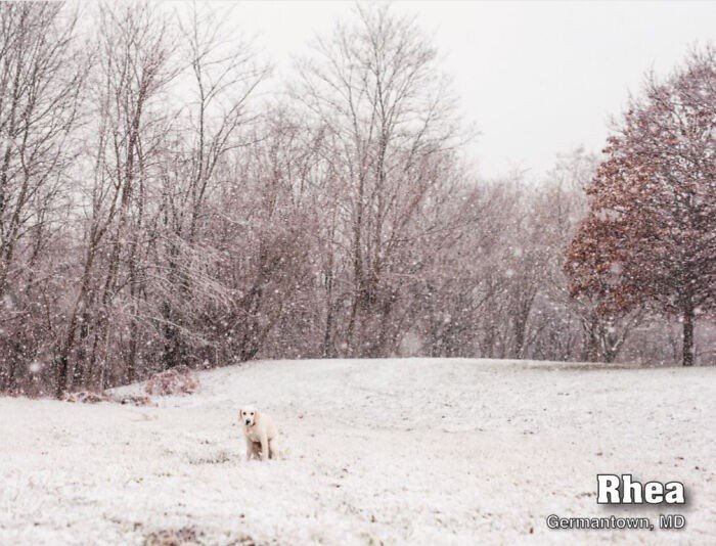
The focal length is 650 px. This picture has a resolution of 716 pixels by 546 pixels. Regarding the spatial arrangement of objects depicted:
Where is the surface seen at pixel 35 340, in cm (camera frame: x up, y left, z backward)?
(-265, 1257, -2531)

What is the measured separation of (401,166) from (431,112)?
3091 mm

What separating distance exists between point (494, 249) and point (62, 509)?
3563 cm

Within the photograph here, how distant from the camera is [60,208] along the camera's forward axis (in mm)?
21688

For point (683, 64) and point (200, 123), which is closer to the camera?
point (683, 64)

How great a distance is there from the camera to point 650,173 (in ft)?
69.2

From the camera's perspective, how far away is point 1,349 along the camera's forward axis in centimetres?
2497

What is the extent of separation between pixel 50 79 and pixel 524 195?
32.0 metres

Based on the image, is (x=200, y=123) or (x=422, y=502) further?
(x=200, y=123)

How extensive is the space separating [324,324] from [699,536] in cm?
2727

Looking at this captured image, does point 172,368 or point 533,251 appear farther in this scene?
point 533,251

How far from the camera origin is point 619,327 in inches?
1447

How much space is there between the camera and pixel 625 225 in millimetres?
21078

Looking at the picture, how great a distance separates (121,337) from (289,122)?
40.6 ft

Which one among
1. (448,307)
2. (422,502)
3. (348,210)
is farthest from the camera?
(448,307)

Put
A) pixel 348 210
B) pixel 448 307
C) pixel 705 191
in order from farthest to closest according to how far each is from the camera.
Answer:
pixel 448 307 > pixel 348 210 > pixel 705 191

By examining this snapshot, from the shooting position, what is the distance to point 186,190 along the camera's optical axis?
2730 centimetres

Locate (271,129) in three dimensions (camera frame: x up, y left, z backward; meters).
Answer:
(6.57, 3.95, -29.72)

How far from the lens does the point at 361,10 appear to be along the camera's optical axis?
33594mm

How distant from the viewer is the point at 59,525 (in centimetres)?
613

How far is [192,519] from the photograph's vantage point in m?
6.38

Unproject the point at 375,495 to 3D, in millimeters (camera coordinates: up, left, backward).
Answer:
(-2736, -220, -7996)

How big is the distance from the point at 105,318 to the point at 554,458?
17.0 m
